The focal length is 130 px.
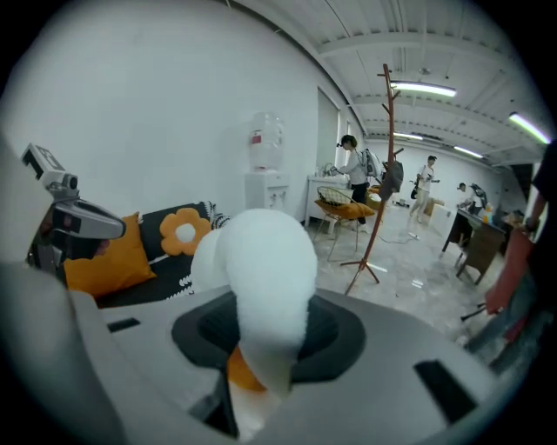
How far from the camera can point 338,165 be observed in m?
2.912

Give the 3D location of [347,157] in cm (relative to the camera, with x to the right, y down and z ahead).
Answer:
(207.8, -180.2, 323.2)

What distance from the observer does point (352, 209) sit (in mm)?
1023

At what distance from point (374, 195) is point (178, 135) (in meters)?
3.209

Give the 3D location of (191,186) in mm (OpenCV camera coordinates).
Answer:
(-561, -245, 818)

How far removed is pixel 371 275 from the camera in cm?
104.8

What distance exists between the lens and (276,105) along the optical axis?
3.583 feet

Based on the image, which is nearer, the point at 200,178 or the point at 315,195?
the point at 200,178

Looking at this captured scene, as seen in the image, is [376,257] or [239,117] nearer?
[239,117]

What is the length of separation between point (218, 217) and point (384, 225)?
282.2cm

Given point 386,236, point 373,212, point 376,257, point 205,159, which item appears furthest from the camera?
point 386,236

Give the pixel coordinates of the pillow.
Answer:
(262, 252)

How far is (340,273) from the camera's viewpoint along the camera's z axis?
3.666ft

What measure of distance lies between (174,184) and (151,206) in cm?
20.2

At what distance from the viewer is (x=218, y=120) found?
2.609 feet

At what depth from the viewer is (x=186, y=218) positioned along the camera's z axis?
73.8 centimetres

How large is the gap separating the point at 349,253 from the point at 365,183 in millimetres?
1122

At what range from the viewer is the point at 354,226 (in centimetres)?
208.7

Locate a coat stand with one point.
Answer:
(391, 122)
